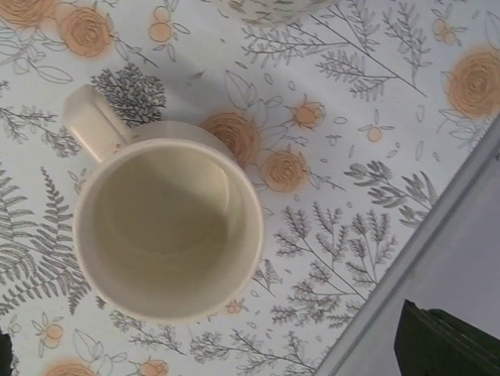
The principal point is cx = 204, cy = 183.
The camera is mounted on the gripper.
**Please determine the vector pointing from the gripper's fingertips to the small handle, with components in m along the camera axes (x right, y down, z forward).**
(-0.052, -0.061, 0.101)

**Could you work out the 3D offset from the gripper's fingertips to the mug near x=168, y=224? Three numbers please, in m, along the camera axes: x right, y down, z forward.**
(-0.025, -0.008, 0.180)

